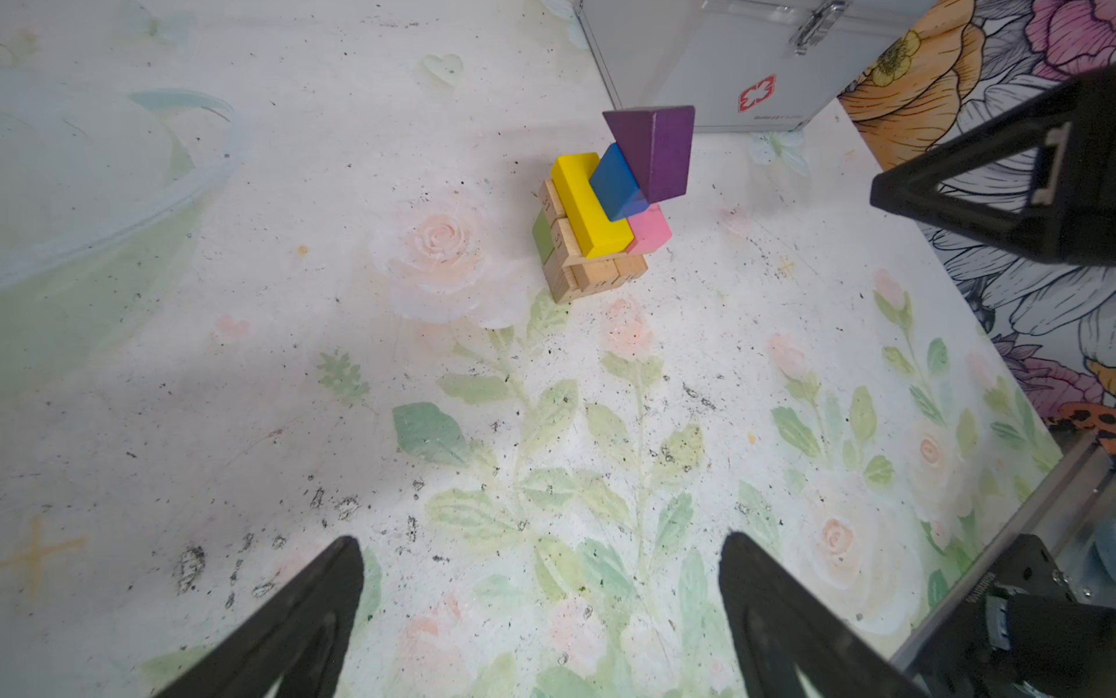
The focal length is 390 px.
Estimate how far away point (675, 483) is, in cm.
27.7
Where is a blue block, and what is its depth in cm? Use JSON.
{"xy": [614, 185], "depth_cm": 22.5}
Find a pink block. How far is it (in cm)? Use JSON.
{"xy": [648, 224], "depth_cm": 24.8}
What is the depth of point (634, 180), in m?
0.214
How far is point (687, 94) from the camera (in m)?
0.351
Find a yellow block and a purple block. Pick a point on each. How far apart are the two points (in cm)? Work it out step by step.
Yellow block: at (602, 236), depth ~ 23.3 cm
Purple block: at (653, 132), depth ~ 19.5 cm
Difference across the image ~ 4.4 cm
Depth difference = 23.3 - 19.5 = 3.8 cm
Distance = sqrt(difference across the image**2 + depth difference**2) = sqrt(4.4**2 + 3.8**2) = 5.8 cm
